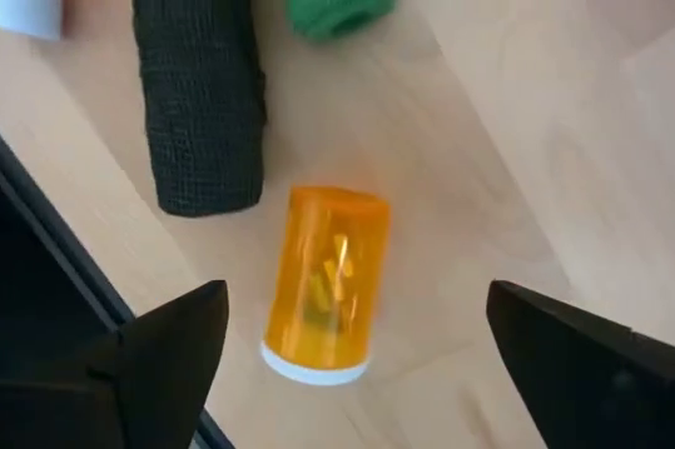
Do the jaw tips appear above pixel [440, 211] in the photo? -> No.
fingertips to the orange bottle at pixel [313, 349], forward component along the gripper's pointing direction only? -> 3.6 cm.
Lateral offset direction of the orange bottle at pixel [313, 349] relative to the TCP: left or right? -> Left.
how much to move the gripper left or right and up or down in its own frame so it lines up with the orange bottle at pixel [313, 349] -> Left by 1.2 cm, down by 4.5 cm.
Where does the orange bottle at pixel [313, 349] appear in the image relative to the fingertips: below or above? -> Below.
